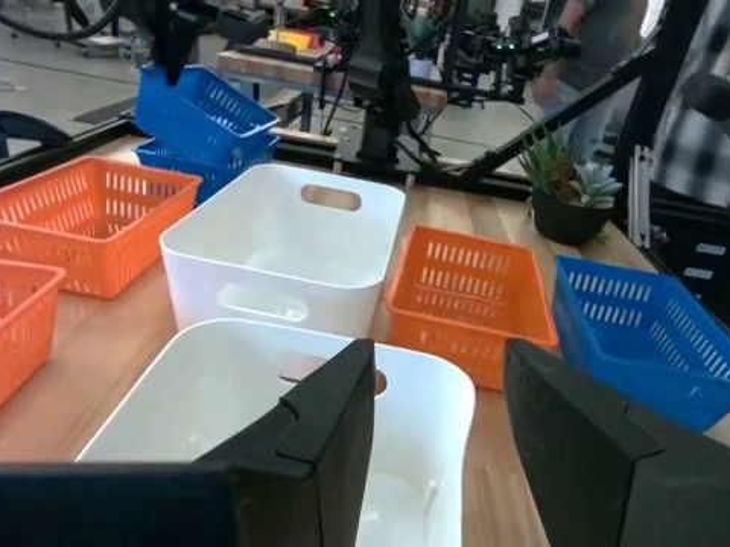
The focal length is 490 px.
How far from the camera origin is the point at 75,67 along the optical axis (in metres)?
4.547

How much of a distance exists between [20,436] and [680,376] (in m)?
0.385

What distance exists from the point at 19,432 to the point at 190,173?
0.311 metres

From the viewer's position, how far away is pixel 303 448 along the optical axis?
0.201ft

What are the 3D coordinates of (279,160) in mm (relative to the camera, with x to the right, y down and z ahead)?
(-128, -171, 756)

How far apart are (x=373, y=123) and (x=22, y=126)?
42.0cm

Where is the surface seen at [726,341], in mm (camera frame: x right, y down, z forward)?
(261, 49, 334)

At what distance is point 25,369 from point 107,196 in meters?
0.237

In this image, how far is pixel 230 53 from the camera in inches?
68.40

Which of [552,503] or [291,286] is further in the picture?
[291,286]

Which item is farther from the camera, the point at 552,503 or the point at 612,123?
the point at 612,123

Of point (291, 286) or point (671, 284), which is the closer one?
point (291, 286)

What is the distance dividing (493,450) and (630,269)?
8.84 inches

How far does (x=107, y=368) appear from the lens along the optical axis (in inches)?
12.68

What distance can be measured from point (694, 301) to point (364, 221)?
29.1cm

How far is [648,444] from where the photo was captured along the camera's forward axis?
5.9 centimetres

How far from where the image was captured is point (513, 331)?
0.408 meters

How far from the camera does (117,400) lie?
300mm

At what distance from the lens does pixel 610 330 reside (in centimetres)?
43.0

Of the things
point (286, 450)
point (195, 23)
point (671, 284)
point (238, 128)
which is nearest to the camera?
point (286, 450)

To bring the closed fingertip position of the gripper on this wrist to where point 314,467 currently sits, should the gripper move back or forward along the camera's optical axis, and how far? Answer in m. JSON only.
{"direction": "back", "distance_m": 0.051}

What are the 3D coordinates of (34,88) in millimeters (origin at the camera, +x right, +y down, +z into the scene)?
(-2392, -1340, 3742)

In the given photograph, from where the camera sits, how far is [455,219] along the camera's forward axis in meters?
0.637

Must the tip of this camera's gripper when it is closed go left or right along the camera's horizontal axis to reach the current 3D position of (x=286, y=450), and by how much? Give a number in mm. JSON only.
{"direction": "left", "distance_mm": 28}

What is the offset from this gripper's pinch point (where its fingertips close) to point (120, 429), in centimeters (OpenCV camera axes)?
(-11.1, 3.9, 8.5)

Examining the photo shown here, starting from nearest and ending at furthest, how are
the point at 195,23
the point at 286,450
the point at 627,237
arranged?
1. the point at 286,450
2. the point at 195,23
3. the point at 627,237

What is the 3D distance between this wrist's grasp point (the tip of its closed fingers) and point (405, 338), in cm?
22.0
